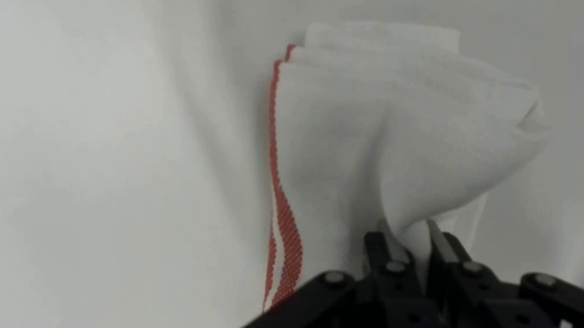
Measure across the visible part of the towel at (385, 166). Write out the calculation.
Real size ~ 9.3 cm
Endpoints: (269, 164), (515, 170)
Size in pixels = sqrt((515 - 269)**2 + (170 - 164)**2) = 246 px
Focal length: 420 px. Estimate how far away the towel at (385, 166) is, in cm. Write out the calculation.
Depth = focal length * real size / size in pixels = 420 * 9.3 / 246 = 15.9 cm
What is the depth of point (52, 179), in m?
0.207
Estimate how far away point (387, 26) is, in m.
0.164
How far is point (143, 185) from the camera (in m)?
0.203
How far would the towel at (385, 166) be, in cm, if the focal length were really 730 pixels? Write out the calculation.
Depth = focal length * real size / size in pixels = 730 * 9.3 / 246 = 27.6 cm
